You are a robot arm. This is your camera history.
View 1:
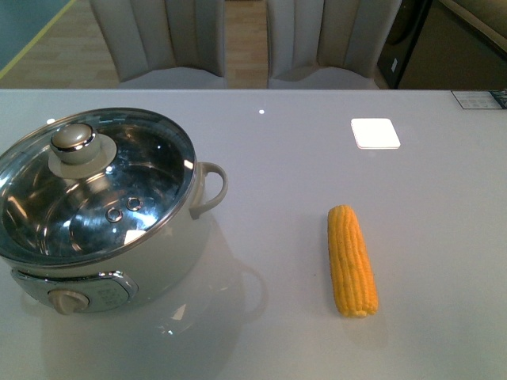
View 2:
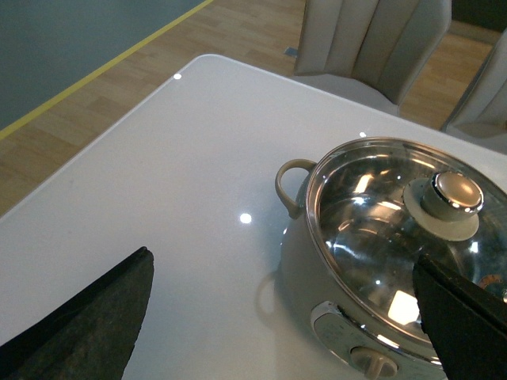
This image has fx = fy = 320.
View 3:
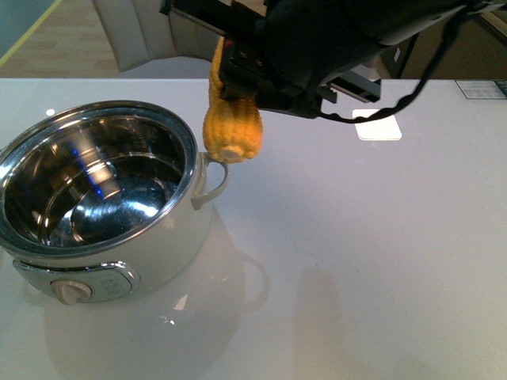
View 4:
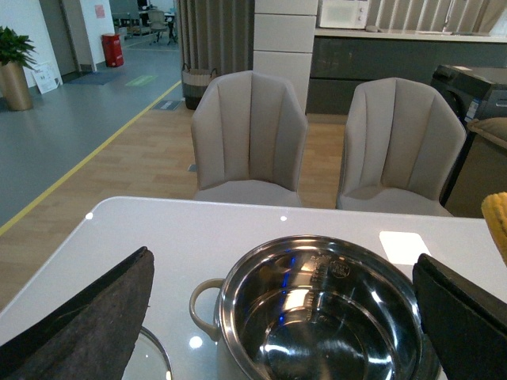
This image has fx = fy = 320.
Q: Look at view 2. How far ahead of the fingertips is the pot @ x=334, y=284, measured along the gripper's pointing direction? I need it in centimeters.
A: 11.4 centimeters
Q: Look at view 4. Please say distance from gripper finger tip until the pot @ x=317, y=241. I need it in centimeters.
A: 34.9 centimeters
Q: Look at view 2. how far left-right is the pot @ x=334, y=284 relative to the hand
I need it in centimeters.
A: Right 5.9 centimeters
